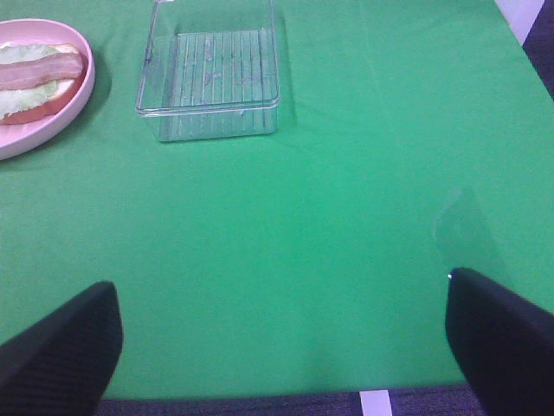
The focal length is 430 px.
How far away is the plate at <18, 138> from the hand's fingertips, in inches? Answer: 15.0
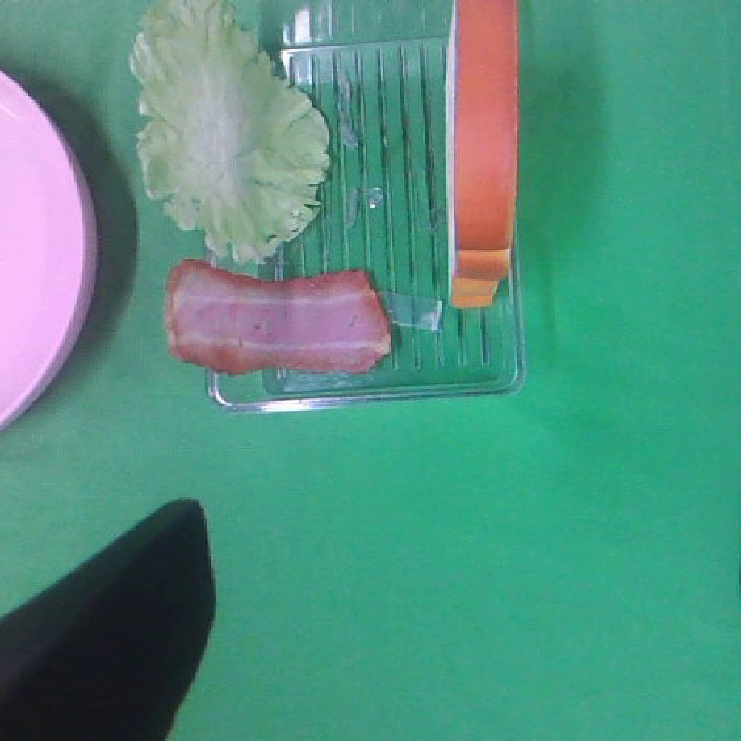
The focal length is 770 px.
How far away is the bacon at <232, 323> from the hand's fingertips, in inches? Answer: 9.6
